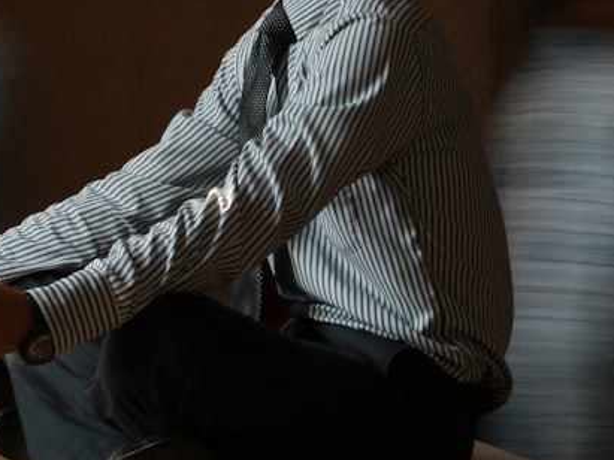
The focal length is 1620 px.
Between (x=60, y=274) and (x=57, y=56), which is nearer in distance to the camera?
(x=60, y=274)

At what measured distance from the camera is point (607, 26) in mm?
2716

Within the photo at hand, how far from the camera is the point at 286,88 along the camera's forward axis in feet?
7.03

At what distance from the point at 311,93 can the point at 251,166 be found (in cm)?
14

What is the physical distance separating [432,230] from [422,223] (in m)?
0.02

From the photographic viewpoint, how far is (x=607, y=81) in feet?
8.54

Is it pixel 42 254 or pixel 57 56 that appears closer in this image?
pixel 42 254

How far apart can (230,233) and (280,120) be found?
170 millimetres

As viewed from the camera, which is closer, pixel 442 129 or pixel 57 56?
pixel 442 129

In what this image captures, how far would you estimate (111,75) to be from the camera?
207 inches

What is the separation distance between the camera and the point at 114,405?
183 cm

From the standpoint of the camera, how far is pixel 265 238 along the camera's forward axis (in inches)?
71.3

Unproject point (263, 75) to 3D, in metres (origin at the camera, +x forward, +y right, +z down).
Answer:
(2.21, -0.06, -0.21)

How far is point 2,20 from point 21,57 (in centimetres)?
14

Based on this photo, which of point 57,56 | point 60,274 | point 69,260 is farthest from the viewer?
point 57,56

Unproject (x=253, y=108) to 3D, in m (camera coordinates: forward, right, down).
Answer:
(2.23, -0.07, -0.17)

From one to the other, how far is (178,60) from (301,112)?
3479 mm

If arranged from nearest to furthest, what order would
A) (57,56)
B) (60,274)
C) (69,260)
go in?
(60,274), (69,260), (57,56)

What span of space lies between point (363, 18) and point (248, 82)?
0.31 metres

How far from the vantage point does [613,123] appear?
258 cm

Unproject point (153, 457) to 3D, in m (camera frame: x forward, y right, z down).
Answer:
(1.75, -0.17, 0.25)

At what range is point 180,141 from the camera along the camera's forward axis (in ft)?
7.92

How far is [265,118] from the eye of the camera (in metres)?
2.22
